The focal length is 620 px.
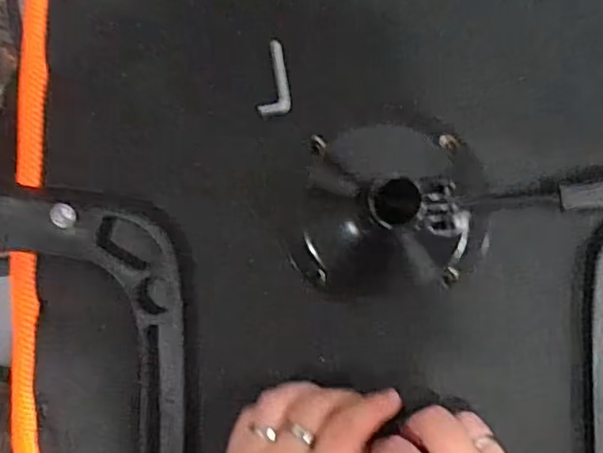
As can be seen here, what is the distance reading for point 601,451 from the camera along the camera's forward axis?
366 millimetres

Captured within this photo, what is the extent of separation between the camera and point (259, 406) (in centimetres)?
34.2

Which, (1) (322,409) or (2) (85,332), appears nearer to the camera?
(1) (322,409)

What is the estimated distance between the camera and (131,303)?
0.367 metres

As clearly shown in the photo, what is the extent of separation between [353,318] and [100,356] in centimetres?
15.8

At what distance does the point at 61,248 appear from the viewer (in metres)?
0.367

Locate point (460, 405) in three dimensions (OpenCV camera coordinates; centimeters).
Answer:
(9.7, 10.8, 37.4)

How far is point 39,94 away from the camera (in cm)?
38.4

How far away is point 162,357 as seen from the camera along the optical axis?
36.7cm

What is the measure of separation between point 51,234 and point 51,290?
0.113 ft

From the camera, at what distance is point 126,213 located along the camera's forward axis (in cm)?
37.2

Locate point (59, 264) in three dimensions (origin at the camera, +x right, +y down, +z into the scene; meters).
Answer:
(-0.145, 0.023, 0.370)

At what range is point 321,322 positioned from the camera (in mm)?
403

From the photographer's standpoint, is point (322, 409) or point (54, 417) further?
point (54, 417)

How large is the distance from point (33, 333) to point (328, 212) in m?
0.195

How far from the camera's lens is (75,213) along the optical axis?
1.213ft

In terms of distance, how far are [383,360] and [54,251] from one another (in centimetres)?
21.3

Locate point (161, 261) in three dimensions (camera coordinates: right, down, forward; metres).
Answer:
(-0.083, 0.021, 0.367)

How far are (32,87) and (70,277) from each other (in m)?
0.122

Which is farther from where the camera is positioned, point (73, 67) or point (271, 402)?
point (73, 67)

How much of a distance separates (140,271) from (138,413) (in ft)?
0.274
